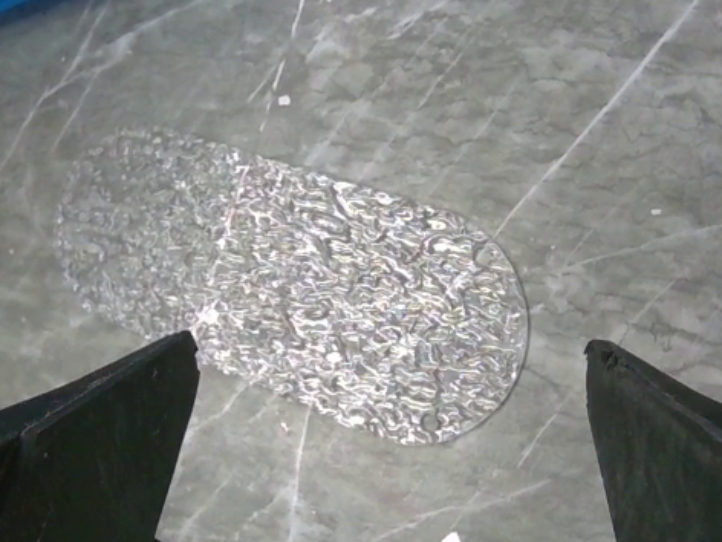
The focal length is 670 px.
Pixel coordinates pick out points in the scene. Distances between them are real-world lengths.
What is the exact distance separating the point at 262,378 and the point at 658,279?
20.7 cm

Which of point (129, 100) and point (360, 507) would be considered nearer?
point (360, 507)

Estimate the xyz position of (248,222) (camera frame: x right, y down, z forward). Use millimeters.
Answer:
(-61, -27, 371)

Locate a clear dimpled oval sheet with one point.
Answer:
(286, 270)

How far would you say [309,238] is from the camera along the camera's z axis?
35.6 cm

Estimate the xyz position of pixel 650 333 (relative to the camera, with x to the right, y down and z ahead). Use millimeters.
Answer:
(130, 28, 288)

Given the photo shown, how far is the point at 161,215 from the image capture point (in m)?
0.394

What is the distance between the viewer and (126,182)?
1.331 feet

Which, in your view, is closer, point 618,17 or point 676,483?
point 676,483

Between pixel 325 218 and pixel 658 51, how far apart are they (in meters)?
0.182

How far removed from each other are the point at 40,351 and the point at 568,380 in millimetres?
317

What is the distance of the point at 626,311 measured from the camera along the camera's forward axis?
0.292 meters

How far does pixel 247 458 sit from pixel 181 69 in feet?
0.739

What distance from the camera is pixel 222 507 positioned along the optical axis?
367mm

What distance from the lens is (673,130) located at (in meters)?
0.289

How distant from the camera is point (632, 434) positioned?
0.111 meters

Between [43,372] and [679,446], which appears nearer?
[679,446]

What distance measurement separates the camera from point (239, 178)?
1.231 feet
